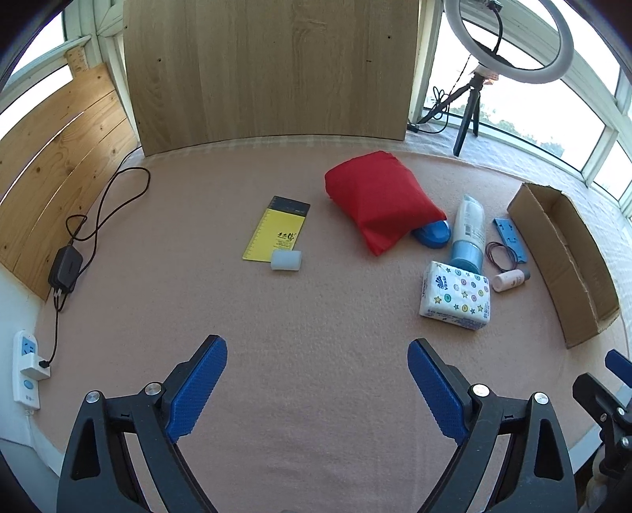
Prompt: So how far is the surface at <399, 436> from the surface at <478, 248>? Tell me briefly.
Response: roughly 214 millimeters

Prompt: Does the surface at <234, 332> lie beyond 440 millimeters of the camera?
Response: No.

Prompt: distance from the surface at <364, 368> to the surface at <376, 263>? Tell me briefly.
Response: Just about 112 millimeters.

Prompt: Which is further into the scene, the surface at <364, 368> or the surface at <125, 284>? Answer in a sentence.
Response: The farther one is the surface at <125, 284>.

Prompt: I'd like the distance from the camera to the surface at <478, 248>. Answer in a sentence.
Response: The surface at <478, 248> sits about 234 millimeters away.

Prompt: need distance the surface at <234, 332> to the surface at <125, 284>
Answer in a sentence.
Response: They're about 170 millimeters apart.

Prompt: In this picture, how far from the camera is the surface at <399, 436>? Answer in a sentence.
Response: It's 164 millimeters away.

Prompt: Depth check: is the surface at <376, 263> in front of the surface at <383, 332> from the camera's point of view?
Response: No.

